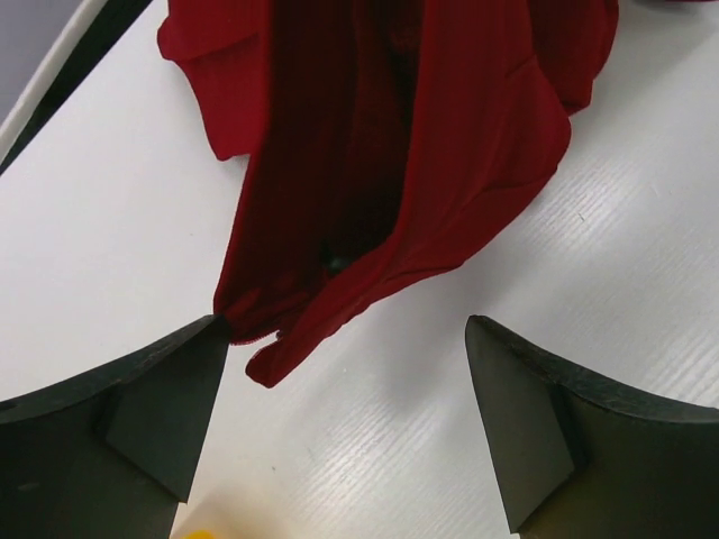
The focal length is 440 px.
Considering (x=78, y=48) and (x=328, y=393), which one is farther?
(x=78, y=48)

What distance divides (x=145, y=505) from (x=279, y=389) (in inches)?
8.07

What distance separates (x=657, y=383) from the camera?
24.0cm

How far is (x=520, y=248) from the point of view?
273mm

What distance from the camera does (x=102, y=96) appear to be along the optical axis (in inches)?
15.51

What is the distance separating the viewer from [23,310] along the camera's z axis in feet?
1.215

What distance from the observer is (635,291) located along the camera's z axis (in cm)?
25.1

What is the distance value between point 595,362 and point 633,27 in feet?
0.702

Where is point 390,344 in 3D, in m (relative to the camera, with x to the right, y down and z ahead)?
(0.018, 0.044, 0.284)

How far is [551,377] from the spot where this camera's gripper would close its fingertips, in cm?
7.5

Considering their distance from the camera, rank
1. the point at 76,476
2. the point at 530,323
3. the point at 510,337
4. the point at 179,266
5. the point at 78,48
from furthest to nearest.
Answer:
the point at 78,48
the point at 179,266
the point at 530,323
the point at 510,337
the point at 76,476

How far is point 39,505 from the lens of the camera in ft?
0.218

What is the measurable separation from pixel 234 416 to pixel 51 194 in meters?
0.267

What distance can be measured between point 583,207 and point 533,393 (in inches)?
8.24

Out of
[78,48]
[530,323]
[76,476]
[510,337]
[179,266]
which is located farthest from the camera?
[78,48]

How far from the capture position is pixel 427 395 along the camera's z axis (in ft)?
0.893

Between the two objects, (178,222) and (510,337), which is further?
(178,222)

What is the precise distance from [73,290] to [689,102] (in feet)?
1.515

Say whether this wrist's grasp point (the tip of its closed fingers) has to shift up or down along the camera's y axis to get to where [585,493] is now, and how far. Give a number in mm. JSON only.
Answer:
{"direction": "down", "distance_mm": 20}

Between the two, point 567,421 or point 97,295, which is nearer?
point 567,421

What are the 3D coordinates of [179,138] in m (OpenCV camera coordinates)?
(-0.152, -0.113, 0.361)

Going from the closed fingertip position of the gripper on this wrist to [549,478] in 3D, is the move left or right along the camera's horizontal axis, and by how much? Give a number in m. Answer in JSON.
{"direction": "right", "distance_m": 0.043}

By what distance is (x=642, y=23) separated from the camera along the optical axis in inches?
10.91

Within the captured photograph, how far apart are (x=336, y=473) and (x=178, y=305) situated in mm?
169

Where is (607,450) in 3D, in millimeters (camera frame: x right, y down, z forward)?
(37, 27, 66)

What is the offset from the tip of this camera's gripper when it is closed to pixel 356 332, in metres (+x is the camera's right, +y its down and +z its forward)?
(0.002, 0.022, 0.142)

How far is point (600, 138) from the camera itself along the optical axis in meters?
0.271
